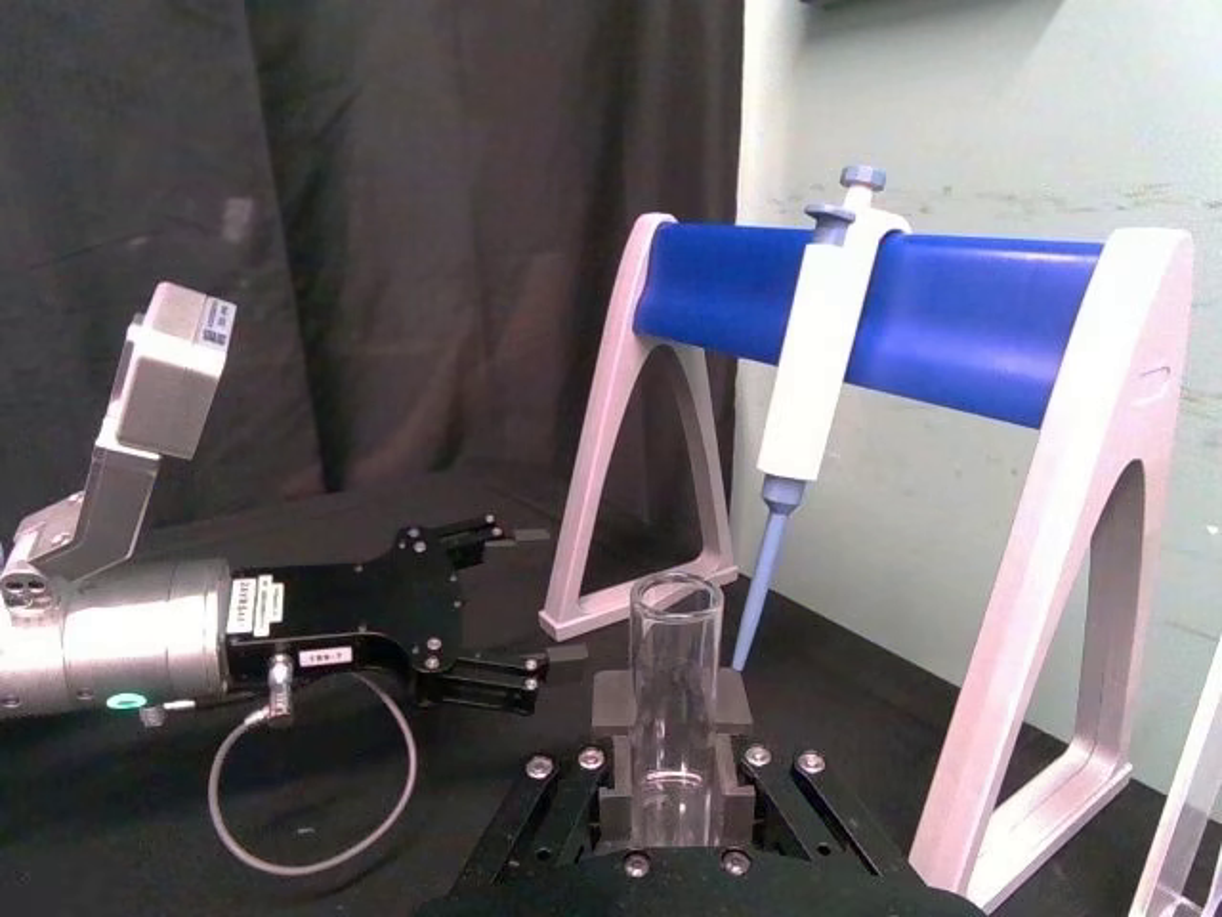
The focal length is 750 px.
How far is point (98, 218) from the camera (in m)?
0.575
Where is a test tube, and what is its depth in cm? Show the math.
Location: (669, 717)
Endpoints: (636, 710), (715, 710)
Size in pixels = 715 - 636 = 79 px
Real size ≈ 1.5 cm
Depth = focal length * real size / size in pixels = 750 * 1.5 / 79 = 14.2 cm
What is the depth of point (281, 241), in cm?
65.4
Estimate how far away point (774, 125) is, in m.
0.835
